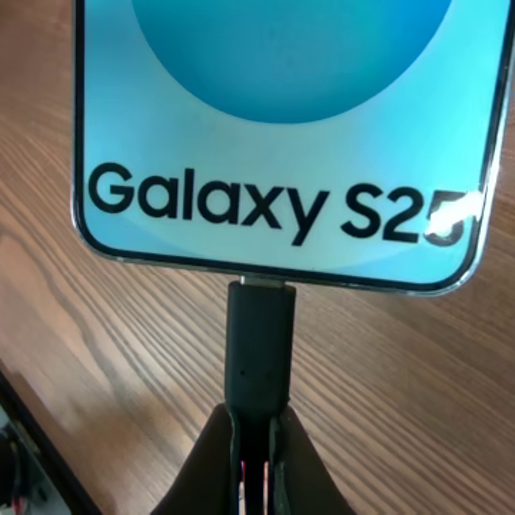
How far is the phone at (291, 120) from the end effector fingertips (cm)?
6 cm

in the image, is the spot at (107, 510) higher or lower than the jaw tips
lower

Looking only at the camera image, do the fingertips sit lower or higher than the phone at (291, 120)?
lower

